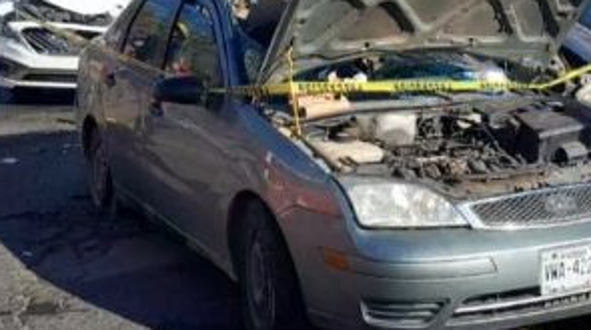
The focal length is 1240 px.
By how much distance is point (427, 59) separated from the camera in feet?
20.3

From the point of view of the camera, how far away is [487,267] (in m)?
4.50

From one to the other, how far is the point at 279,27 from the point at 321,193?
3.29ft

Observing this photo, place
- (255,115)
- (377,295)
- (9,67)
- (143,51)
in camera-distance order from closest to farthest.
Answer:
(377,295), (255,115), (143,51), (9,67)

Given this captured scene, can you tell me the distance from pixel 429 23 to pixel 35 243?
8.66ft

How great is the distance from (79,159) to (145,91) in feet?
10.0

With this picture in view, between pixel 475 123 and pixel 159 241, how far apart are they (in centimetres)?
219

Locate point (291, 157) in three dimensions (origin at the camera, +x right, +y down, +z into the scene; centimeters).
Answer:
(-1, -3, 490)

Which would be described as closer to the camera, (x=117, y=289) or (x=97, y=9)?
(x=117, y=289)

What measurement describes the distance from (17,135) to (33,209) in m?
2.90

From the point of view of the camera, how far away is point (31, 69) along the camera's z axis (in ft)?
39.5

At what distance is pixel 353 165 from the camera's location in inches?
193

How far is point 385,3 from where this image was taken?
5699 millimetres

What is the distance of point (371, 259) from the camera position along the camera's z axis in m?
4.48

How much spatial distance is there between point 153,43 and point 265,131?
188cm

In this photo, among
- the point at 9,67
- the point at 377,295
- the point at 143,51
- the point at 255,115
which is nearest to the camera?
the point at 377,295

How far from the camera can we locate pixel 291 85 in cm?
538

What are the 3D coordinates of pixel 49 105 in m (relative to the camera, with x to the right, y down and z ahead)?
(-2.45, -0.61, 12.55)

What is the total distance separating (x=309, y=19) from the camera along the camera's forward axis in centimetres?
547

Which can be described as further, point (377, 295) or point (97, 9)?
point (97, 9)

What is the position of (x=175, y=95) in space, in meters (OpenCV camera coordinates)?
(-0.54, -0.32, 5.65)

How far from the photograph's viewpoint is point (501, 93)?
5.94 m

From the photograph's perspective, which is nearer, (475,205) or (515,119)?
(475,205)
